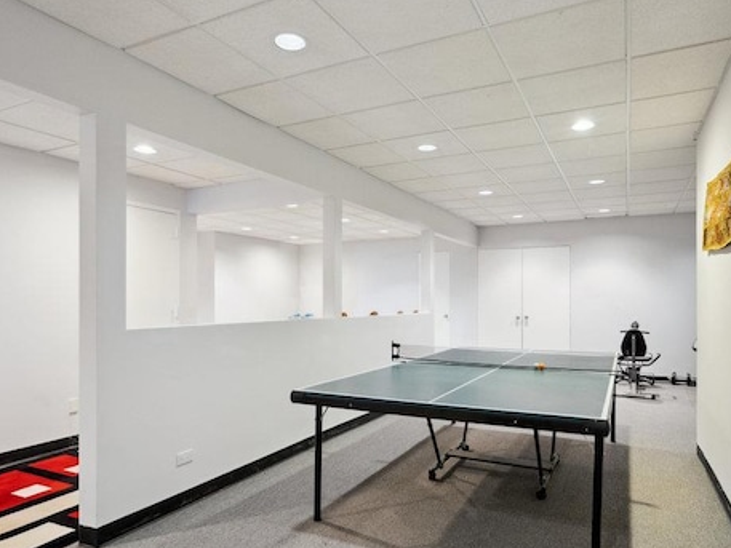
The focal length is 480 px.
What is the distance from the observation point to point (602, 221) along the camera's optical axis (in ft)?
25.2

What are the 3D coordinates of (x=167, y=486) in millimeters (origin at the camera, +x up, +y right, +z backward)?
(-1266, -1166, -2967)

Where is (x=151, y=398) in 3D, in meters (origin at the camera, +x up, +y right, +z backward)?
(-0.72, -1.22, -2.88)

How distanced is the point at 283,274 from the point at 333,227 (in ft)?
19.4

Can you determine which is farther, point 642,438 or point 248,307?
point 248,307

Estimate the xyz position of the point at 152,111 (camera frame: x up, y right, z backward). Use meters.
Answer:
(0.94, -1.21, -2.92)

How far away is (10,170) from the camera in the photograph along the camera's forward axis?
421 cm

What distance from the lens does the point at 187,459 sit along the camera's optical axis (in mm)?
3109

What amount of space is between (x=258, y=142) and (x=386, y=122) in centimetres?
97

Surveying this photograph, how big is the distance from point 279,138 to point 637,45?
257 centimetres

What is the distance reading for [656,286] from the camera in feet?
23.9

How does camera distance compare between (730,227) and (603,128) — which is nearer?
(730,227)

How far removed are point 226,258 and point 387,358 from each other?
4771 mm

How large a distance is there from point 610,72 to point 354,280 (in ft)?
25.6

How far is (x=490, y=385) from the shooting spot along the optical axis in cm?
278

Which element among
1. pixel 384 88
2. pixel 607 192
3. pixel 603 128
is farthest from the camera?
pixel 607 192

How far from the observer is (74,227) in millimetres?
4580

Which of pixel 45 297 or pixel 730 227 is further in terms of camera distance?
pixel 45 297

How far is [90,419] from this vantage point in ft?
8.52

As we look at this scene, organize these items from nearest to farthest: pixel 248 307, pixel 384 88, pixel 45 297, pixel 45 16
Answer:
pixel 45 16 → pixel 384 88 → pixel 45 297 → pixel 248 307

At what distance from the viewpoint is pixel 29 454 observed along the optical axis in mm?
4207

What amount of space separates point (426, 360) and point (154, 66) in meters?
2.80

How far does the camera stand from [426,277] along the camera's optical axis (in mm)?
6648
